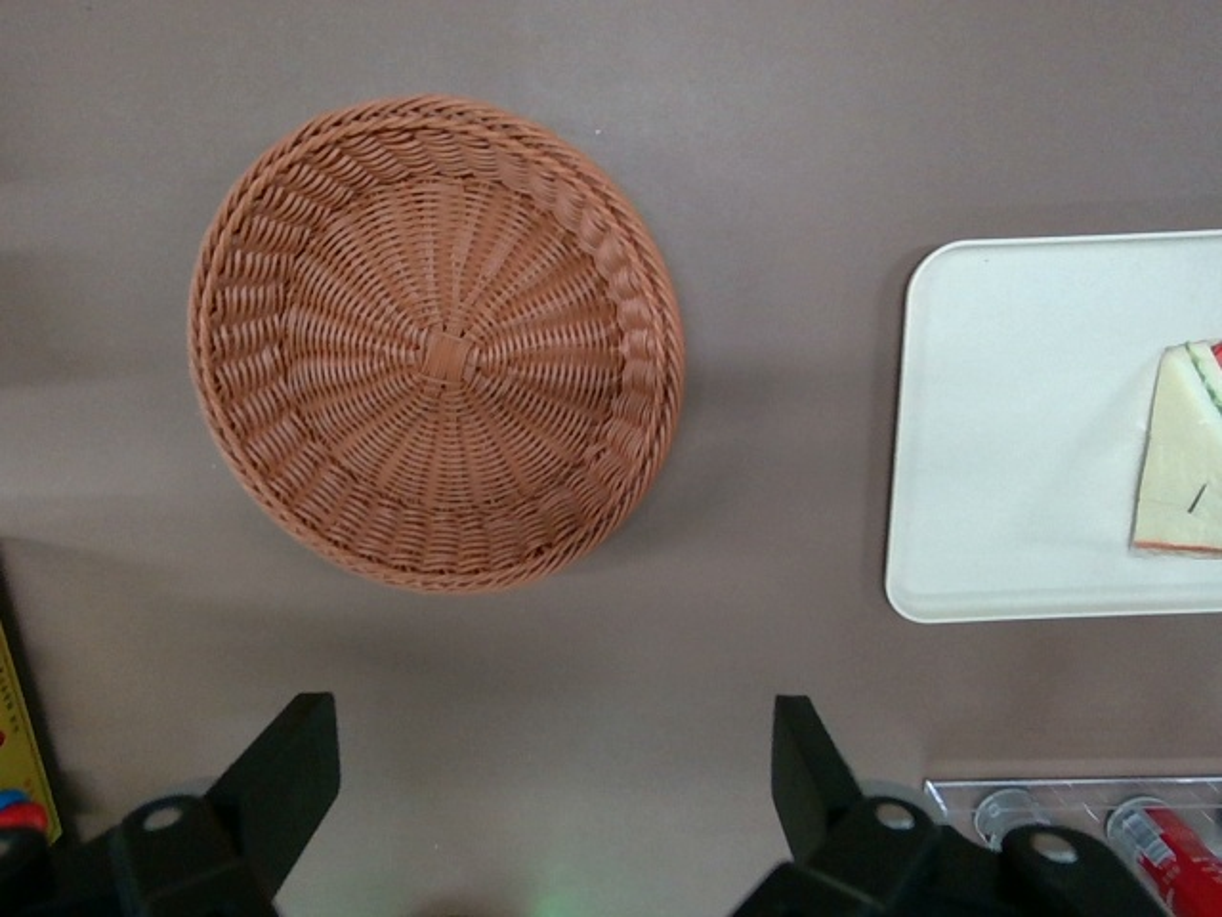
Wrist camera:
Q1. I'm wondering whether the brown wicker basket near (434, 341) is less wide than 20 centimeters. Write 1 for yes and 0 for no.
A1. 0

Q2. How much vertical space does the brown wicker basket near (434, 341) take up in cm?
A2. 5.9 centimeters

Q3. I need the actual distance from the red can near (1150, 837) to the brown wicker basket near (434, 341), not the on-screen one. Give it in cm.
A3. 63.6 centimeters

